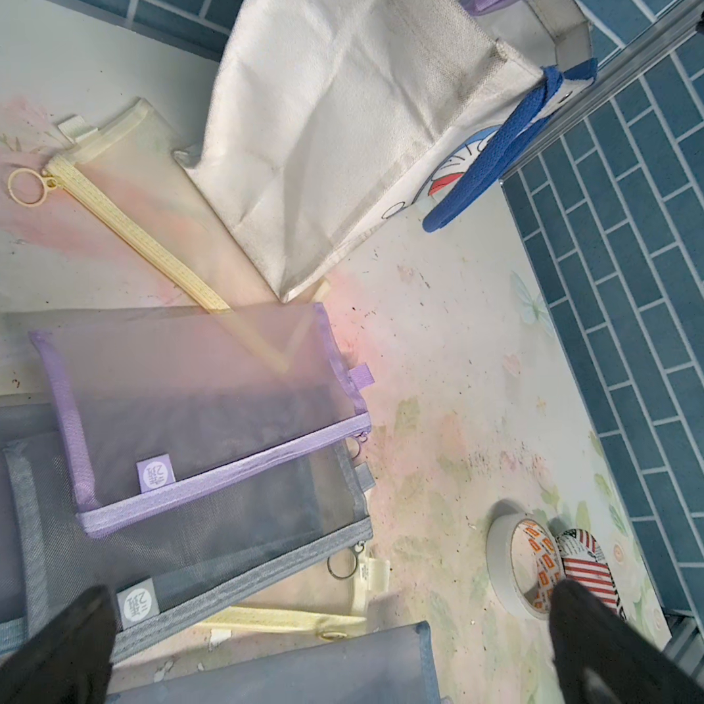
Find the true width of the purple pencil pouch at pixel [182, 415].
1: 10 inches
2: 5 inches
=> 2: 5 inches
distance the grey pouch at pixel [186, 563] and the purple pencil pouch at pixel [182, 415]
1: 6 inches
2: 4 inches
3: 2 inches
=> 2: 4 inches
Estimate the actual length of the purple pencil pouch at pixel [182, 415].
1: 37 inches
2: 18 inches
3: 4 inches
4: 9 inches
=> 4: 9 inches
